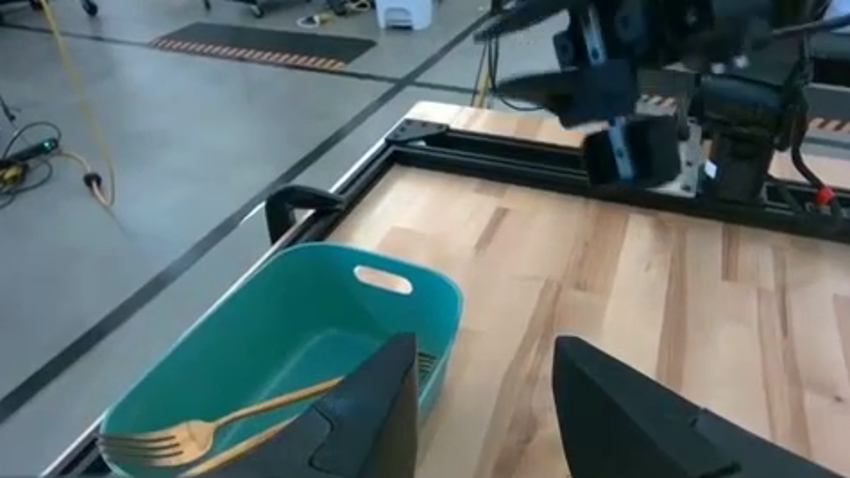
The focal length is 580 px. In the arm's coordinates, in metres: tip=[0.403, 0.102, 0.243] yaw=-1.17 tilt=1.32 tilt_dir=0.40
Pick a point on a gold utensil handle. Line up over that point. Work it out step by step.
Gold utensil handle: at (289, 398)
Spot straight below the gripper: below the picture
Error right in the picture ≈ -0.104 m
Error up in the picture ≈ 0.167 m
Picture right, in the arm's axes = (cos(yaw), sin(yaw)) = (cos(-1.17), sin(-1.17)) = (0.390, -0.921)
Picture up, in the arm's axes = (-sin(yaw), cos(yaw)) = (0.921, 0.390)
Move = error right × picture right + error up × picture up = -0.104 × (0.390, -0.921) + 0.167 × (0.921, 0.390) = (0.113, 0.161) m
Goal = tip + move = (0.403, 0.102) + (0.113, 0.161) = (0.516, 0.263) m
Distance to move = √(0.113² + 0.161²) = 0.197 m
Lined up to begin with (within 0.02 m)? 0.197 ≥ 0.02, so no
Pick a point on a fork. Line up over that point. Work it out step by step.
Fork: at (169, 448)
Spot straight below the gripper: below the picture
Error right in the picture ≈ -0.159 m
Error up in the picture ≈ 0.120 m
Picture right, in the arm's axes = (cos(yaw), sin(yaw)) = (cos(-1.17), sin(-1.17)) = (0.390, -0.921)
Picture up, in the arm's axes = (-sin(yaw), cos(yaw)) = (0.921, 0.390)
Move = error right × picture right + error up × picture up = -0.159 × (0.390, -0.921) + 0.120 × (0.921, 0.390) = (0.049, 0.193) m
Goal = tip + move = (0.403, 0.102) + (0.049, 0.193) = (0.452, 0.295) m
Distance to move = √(0.049² + 0.193²) = 0.199 m
Lined up to begin with (within 0.02 m)? 0.199 ≥ 0.02, so no
